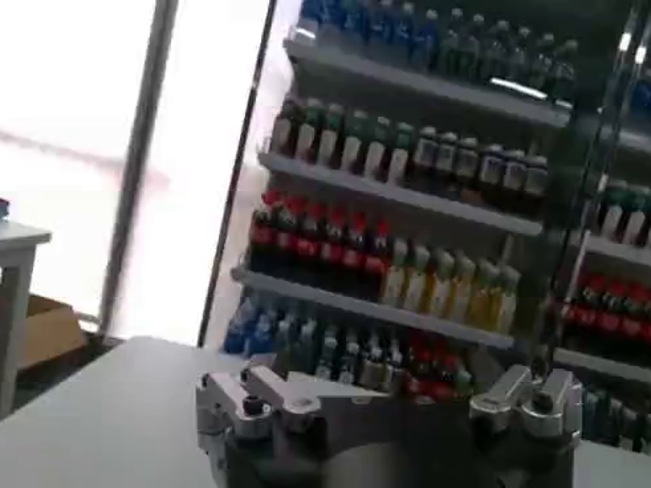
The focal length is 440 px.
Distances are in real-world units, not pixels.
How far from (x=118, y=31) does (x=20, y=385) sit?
4.921 feet

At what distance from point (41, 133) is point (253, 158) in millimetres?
1283

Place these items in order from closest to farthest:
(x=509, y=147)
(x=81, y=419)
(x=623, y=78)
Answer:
1. (x=81, y=419)
2. (x=623, y=78)
3. (x=509, y=147)

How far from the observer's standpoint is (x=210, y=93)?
1.969 m

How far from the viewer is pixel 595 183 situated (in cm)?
114.6

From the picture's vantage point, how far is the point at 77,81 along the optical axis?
200.7cm

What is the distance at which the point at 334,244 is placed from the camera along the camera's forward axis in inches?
52.42

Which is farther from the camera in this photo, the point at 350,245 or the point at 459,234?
the point at 459,234

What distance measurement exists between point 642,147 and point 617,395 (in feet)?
2.648

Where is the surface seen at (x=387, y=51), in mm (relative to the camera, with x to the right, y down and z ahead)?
(196, -600, 1355)

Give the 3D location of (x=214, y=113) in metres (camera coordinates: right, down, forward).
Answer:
(-0.487, -0.576, 1.974)

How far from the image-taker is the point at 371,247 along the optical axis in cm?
133.4

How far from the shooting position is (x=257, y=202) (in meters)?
1.435

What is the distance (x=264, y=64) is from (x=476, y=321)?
975mm

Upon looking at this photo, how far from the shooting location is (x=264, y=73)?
4.024 feet

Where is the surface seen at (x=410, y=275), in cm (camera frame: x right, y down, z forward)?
(26.0, 9.5, 131.7)

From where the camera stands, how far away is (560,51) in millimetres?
1312

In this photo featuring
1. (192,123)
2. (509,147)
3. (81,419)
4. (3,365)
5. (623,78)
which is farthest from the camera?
(192,123)

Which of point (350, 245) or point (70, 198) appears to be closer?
point (350, 245)

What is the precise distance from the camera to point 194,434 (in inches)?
16.08

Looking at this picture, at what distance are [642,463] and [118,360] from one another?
2.189ft

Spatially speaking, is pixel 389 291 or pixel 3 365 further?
pixel 389 291

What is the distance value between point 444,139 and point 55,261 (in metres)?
1.823
